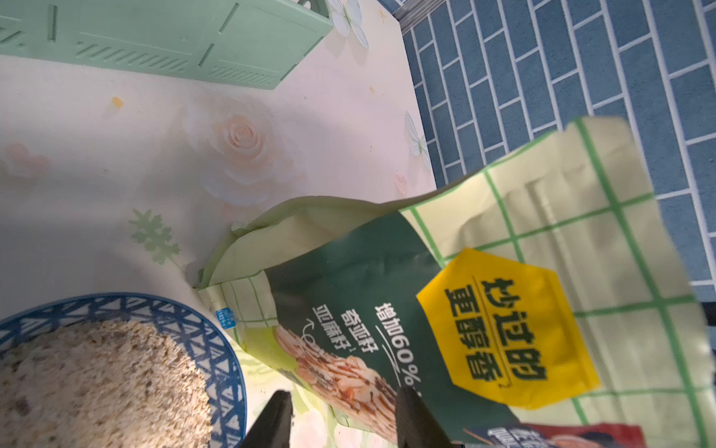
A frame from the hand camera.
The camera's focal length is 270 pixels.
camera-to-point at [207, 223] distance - 20cm
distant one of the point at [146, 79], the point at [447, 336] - the point at [146, 79]
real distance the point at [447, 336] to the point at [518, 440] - 4cm
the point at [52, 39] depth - 14cm
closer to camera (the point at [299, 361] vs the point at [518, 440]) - the point at [518, 440]
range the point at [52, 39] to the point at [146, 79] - 5cm
